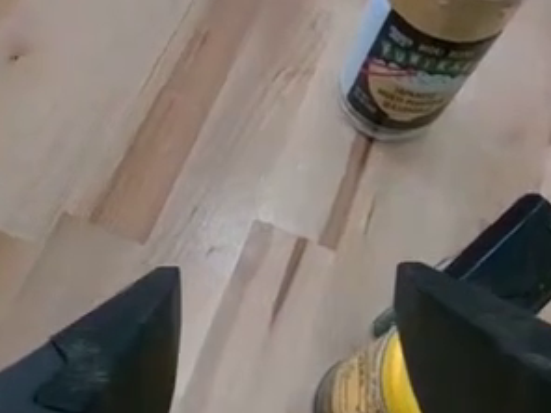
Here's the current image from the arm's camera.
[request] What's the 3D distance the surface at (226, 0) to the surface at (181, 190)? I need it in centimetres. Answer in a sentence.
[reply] It's about 12.9 centimeters.
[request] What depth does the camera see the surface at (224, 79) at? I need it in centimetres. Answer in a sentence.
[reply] It's about 33.2 centimeters away.
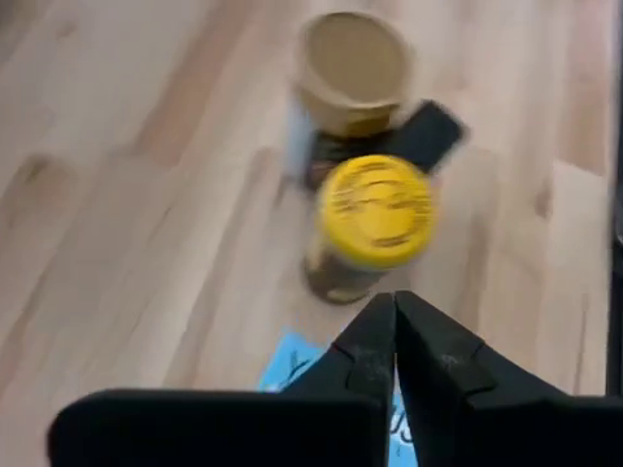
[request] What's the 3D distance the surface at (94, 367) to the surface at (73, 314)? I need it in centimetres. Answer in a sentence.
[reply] It's about 3.3 centimeters.
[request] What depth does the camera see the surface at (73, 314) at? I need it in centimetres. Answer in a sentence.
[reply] It's about 25.2 centimeters away.
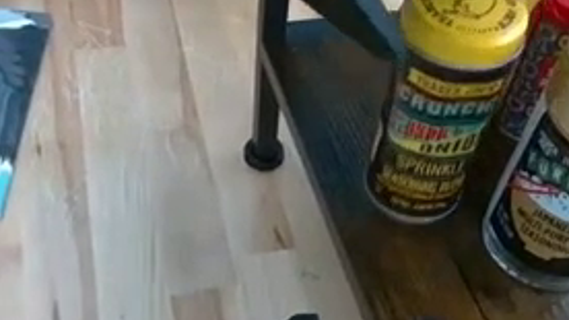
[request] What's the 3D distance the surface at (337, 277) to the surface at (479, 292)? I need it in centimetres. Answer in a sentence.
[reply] It's about 14.6 centimeters.
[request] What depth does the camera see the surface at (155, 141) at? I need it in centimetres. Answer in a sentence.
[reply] It's about 50.8 centimeters away.
